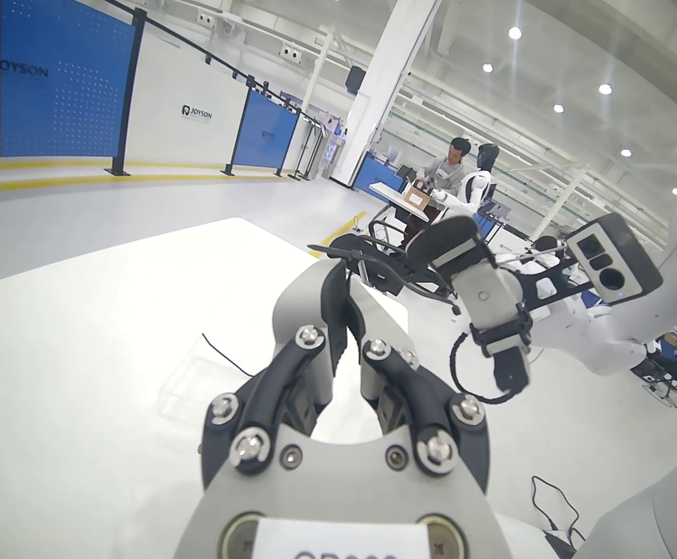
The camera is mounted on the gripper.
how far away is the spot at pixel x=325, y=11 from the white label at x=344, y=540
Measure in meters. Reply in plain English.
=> Measured point to point, the white label at x=344, y=540 and the spot at pixel x=325, y=11 are 6.46m apart.
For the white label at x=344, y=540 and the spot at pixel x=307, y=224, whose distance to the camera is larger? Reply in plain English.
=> As for the white label at x=344, y=540 and the spot at pixel x=307, y=224, the farther away is the spot at pixel x=307, y=224.
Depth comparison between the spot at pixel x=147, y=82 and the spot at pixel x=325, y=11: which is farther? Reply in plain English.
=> When the spot at pixel x=147, y=82 and the spot at pixel x=325, y=11 are compared by camera distance, the farther is the spot at pixel x=325, y=11.
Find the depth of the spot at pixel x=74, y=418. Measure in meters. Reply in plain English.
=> The spot at pixel x=74, y=418 appears at a camera distance of 0.22m.
